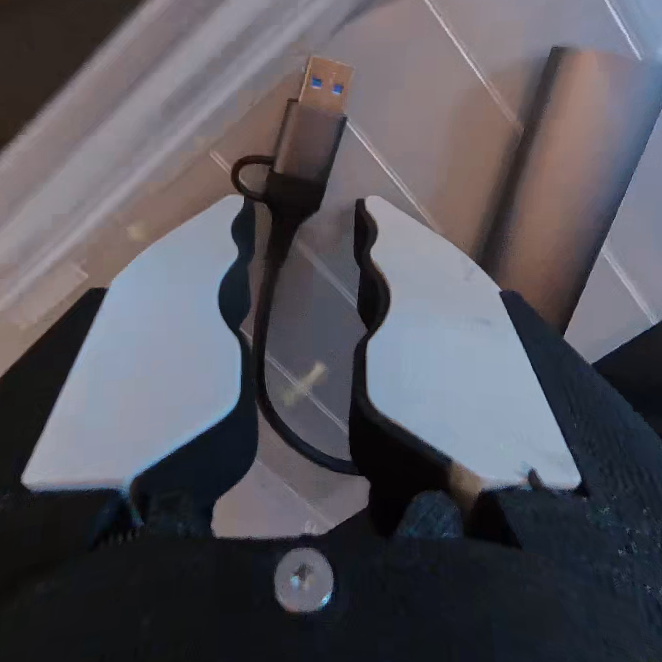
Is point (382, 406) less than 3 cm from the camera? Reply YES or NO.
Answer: NO.
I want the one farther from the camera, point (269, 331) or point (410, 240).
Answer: Point (269, 331).
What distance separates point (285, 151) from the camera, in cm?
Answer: 12.8 cm.
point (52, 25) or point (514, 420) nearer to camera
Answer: Point (514, 420).
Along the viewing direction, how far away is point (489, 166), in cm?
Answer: 13.9 cm.
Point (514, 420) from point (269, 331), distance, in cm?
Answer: 10.2 cm.
